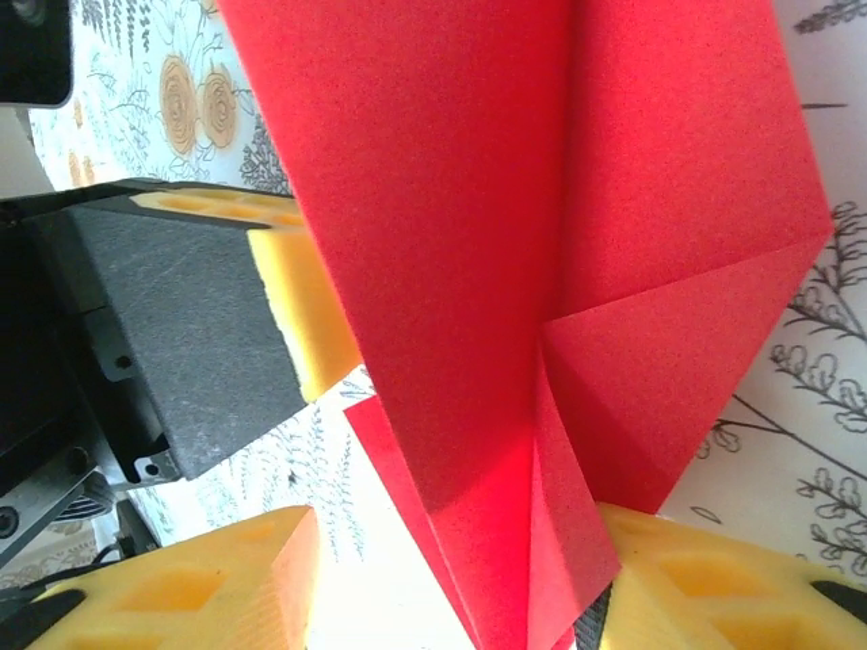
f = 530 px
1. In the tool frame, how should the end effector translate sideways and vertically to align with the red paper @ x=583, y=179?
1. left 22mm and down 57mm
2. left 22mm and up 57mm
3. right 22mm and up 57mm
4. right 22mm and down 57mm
3.
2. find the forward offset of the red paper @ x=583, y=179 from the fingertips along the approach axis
15mm
